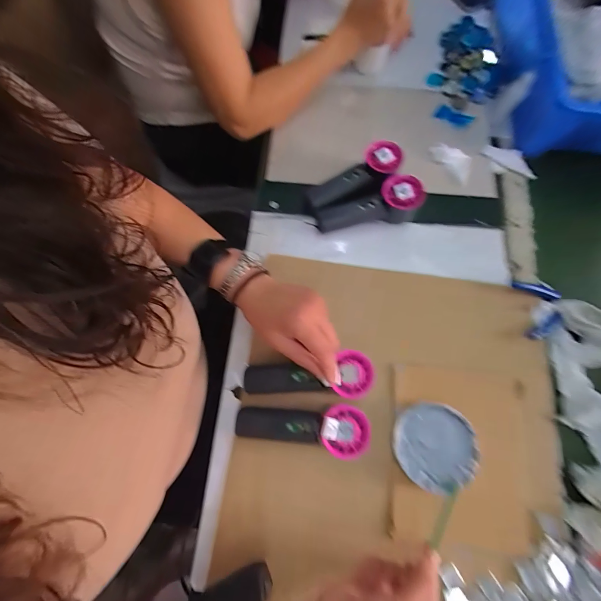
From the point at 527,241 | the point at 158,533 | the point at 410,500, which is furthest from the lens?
the point at 158,533

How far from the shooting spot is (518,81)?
1.600 ft

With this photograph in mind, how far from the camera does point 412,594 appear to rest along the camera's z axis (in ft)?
0.909

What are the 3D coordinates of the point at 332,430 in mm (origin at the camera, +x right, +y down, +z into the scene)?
(36, 146, 341)

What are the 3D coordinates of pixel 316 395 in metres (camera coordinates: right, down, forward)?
(0.021, 0.130, 0.412)

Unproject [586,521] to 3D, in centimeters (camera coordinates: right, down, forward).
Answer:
(34.1, 26.4, 36.1)

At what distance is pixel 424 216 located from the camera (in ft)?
1.585

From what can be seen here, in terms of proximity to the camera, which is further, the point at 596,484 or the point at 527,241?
the point at 527,241

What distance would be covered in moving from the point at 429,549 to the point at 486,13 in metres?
0.960

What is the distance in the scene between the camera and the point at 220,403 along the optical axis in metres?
0.405

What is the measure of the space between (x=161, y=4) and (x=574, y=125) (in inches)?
24.13

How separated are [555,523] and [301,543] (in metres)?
0.311

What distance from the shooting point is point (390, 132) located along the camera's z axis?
0.536 metres

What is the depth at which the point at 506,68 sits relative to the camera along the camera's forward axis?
544 mm

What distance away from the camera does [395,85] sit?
57.3 cm

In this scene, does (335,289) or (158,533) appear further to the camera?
(158,533)

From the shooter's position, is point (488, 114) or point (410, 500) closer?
point (410, 500)

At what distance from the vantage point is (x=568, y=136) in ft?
1.548

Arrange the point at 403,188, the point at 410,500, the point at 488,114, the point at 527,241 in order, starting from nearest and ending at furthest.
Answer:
the point at 410,500 < the point at 403,188 < the point at 527,241 < the point at 488,114

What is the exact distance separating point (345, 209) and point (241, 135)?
23.0cm

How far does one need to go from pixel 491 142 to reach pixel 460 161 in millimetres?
82

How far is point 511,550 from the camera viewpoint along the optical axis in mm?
359

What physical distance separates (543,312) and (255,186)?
2.125ft
